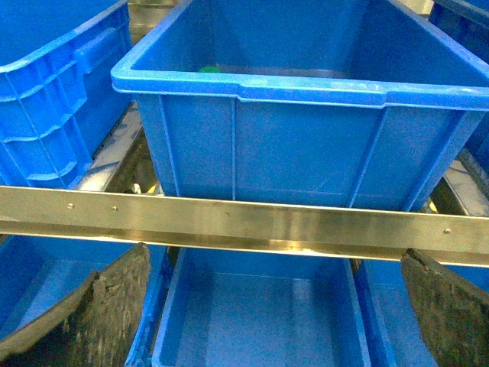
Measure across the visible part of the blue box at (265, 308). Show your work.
Real span ~ 45.1 cm
Edge pixels: (164, 307), (359, 310)
Span in pixels = sqrt((359 - 164)**2 + (310 - 307)**2) = 195 px
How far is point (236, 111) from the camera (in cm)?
28.9
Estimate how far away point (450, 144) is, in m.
0.297
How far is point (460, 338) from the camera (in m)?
0.078
